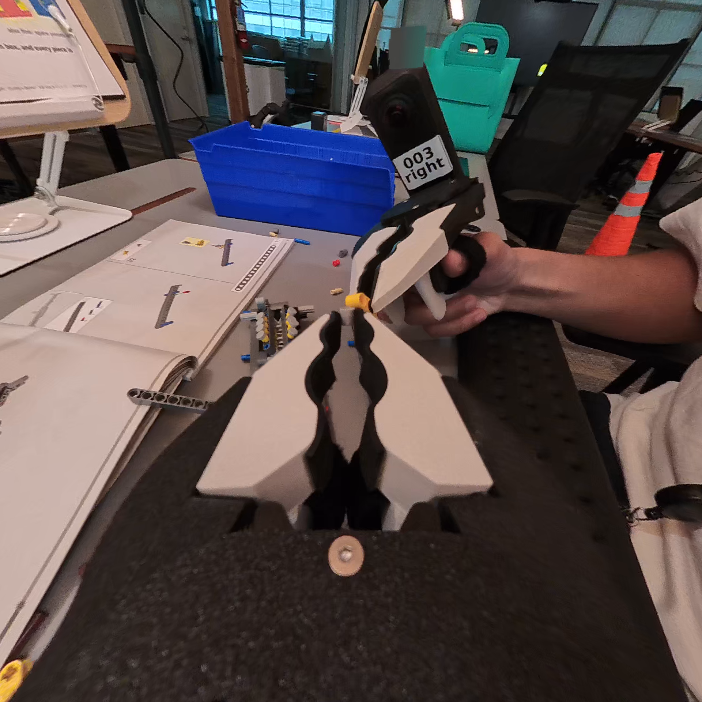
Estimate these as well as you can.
1. distance camera pixel (x=233, y=133)
In inches, please. Return JSON.
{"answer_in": 19.9}
2. Which is nearest the camera out of pixel (x=572, y=475) and pixel (x=260, y=202)? Return JSON.
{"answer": "pixel (x=572, y=475)"}
3. What is the direct line distance between pixel (x=130, y=378) and pixel (x=534, y=340)? In inches, please. Return JSON.
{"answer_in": 13.7}
4. what is distance of pixel (x=534, y=340) to the camera
In inches, please. Return JSON.
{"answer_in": 11.4}
5. does pixel (x=546, y=284) sit further than 7 inches away from the lens
Return JSON.
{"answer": true}
